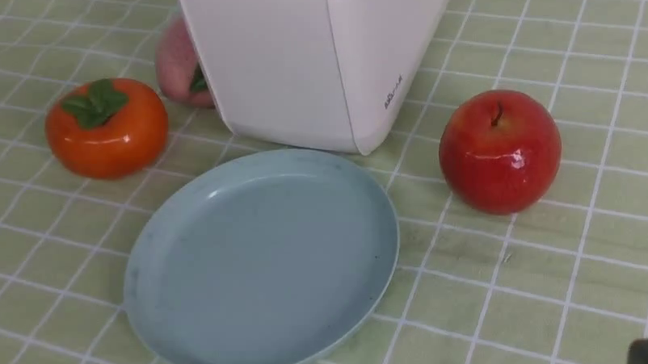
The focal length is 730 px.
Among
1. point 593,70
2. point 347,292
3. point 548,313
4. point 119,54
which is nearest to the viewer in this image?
point 548,313

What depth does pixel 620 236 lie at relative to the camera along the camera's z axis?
1.497ft

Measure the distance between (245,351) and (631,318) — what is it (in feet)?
0.78

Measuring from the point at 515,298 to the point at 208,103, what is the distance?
0.31m

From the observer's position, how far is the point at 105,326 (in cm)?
51.3

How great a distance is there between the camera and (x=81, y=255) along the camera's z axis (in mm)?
564

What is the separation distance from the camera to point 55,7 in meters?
0.81

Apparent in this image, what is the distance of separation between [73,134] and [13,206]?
96mm

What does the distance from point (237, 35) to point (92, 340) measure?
0.23 metres

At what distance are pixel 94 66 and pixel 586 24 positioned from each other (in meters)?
0.45

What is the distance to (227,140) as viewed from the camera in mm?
609

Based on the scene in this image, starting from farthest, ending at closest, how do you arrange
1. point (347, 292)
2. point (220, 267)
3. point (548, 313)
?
1. point (220, 267)
2. point (347, 292)
3. point (548, 313)

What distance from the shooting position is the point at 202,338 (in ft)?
1.58

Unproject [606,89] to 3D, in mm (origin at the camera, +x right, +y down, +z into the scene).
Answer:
(213, -70, 542)

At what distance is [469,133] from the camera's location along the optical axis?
45.7 centimetres

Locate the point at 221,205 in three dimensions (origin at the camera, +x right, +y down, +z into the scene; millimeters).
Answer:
(-76, 18, 554)

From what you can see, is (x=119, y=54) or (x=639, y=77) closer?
(x=639, y=77)

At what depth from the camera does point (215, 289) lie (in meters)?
0.51

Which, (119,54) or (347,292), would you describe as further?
(119,54)

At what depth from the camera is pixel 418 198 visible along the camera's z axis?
51.8cm

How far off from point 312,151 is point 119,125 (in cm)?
14.6

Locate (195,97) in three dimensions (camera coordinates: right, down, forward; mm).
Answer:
(-101, -67, 601)

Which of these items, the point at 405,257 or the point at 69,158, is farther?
the point at 69,158
